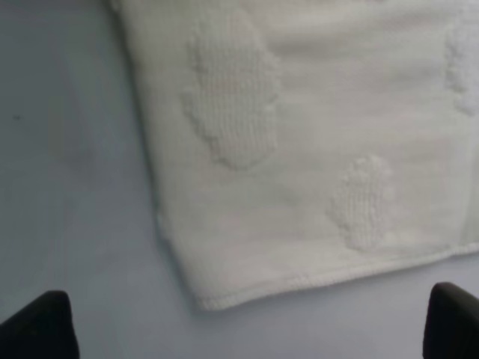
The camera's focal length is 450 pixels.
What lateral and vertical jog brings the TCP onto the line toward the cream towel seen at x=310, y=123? Right: 0.020 m and up: 0.034 m.
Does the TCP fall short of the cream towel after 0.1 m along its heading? No.
